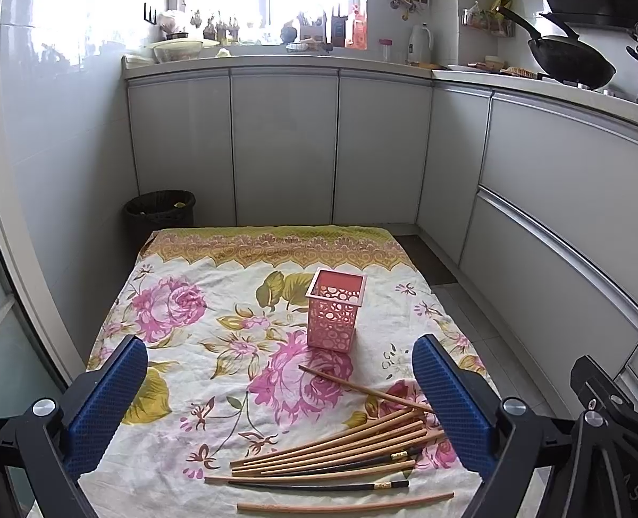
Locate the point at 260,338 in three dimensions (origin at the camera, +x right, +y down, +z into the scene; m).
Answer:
(-0.091, 0.126, 0.504)

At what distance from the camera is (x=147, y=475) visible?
10.78 inches

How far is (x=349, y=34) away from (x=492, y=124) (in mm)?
1046

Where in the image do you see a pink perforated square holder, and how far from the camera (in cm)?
(333,308), 44.9 cm

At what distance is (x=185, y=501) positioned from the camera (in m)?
0.260

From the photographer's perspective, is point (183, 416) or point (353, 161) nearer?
point (183, 416)

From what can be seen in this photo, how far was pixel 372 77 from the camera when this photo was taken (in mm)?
1098

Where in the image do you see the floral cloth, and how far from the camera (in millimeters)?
[186,357], 448 millimeters

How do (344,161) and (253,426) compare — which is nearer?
(253,426)

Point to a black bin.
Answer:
(159, 212)

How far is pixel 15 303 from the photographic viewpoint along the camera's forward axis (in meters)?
0.319

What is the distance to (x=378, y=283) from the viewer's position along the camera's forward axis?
0.652 meters

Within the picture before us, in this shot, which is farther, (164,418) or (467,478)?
(164,418)

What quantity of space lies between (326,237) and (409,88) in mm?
790

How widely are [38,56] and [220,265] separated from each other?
2.131 ft

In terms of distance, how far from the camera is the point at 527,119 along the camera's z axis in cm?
70.9

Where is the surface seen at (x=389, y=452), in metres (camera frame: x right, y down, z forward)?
(0.091, 0.231, 0.338)

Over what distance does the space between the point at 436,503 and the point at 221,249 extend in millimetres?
634

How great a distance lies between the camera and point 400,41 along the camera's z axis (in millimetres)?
1448

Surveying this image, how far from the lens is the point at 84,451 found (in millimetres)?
58
